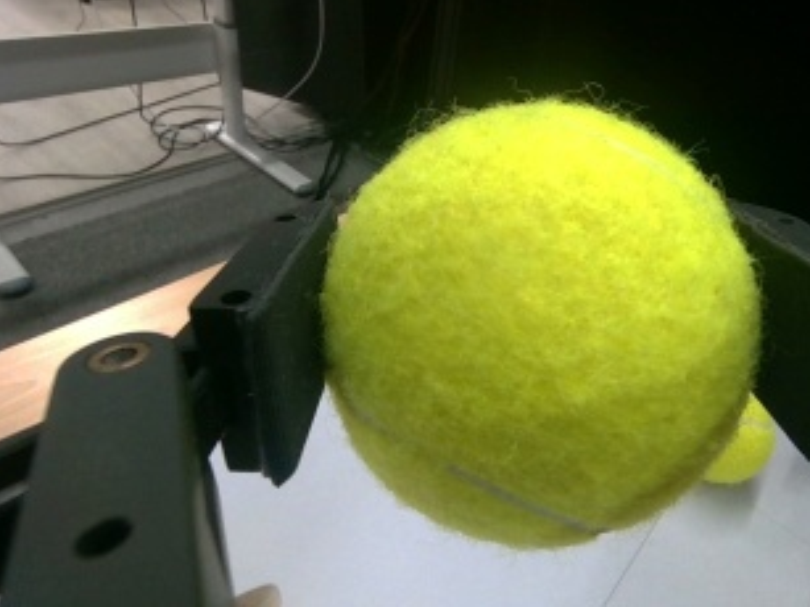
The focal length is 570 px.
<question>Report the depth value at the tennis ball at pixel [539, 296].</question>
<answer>Approximately 7.6 centimeters</answer>
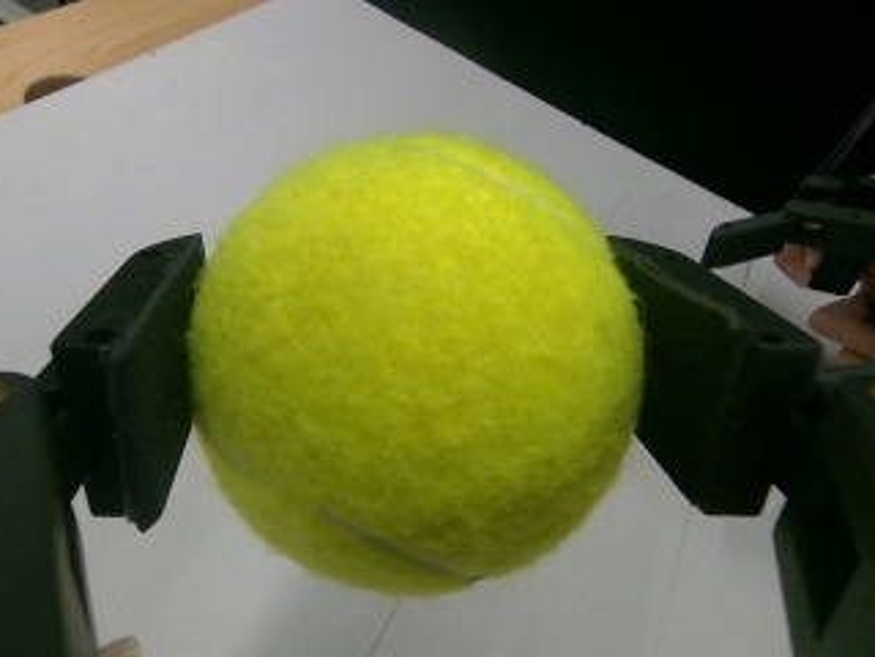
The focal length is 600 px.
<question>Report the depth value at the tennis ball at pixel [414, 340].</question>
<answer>Approximately 7.6 centimeters</answer>
